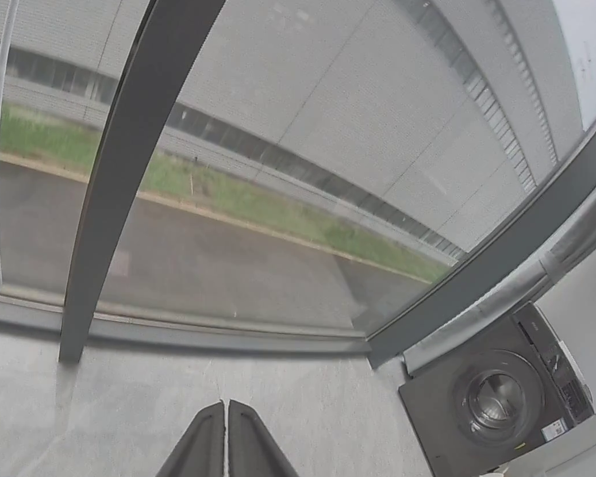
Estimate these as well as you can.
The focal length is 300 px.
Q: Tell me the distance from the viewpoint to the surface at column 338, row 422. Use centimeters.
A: 121.1 centimeters
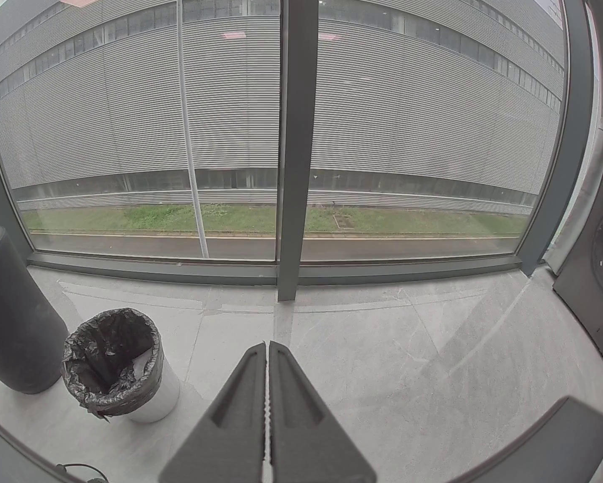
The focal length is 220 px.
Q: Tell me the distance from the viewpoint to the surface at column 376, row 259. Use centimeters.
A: 97.5 centimeters
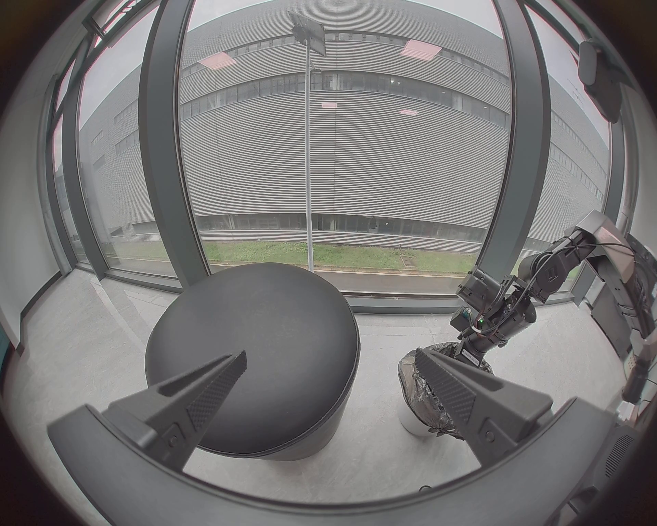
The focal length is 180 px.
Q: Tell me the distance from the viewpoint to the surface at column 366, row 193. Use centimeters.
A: 62.8 centimeters
